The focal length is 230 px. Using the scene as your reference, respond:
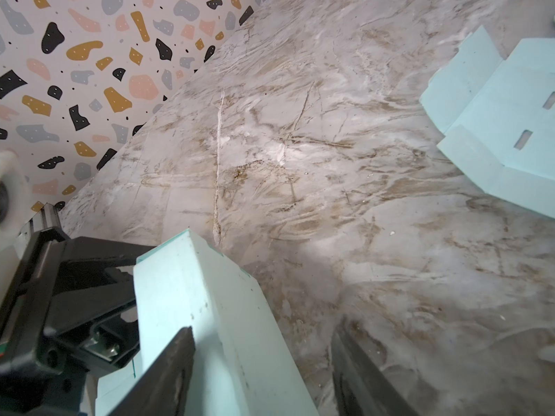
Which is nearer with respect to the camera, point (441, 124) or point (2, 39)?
point (441, 124)

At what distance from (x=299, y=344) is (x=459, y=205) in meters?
0.16

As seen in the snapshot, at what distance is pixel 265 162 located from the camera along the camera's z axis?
0.953ft

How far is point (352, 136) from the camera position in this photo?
0.26 meters

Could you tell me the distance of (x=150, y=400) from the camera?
0.193 feet

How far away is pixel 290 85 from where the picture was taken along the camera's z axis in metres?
0.35

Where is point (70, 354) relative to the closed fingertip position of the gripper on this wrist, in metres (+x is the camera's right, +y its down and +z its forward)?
(-0.102, 0.023, 0.022)

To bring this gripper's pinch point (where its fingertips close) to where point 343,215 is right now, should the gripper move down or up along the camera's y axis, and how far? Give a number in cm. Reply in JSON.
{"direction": "up", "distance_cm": 4.3}

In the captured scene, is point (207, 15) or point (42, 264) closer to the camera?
point (42, 264)

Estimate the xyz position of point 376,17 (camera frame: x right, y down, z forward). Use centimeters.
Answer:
(14.9, -27.0, 36.1)

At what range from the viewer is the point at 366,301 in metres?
0.18

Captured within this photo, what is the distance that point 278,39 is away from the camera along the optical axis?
0.44 metres

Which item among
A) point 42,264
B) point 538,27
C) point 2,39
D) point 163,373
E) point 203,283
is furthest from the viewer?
point 2,39

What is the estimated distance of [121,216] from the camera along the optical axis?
1.134ft

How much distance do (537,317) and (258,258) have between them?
0.19 meters

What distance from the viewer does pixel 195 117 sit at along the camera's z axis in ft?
1.35

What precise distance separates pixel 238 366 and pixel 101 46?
1.980 ft

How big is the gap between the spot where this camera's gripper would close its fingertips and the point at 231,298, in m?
0.04

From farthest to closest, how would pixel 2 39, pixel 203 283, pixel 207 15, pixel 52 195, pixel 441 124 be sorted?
pixel 207 15 → pixel 52 195 → pixel 2 39 → pixel 441 124 → pixel 203 283

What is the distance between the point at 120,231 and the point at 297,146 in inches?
10.87

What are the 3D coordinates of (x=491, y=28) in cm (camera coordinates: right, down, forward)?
(23.2, -18.4, 27.0)

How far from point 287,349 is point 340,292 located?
57 millimetres

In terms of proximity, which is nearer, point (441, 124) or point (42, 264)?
point (42, 264)

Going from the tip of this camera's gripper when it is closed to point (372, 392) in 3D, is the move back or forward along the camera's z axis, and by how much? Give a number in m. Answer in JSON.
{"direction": "back", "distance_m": 0.030}

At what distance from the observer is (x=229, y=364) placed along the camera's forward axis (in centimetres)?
8.8

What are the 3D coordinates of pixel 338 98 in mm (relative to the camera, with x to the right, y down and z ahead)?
(76, -130, 300)

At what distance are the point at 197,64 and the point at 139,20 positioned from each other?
14.3 centimetres
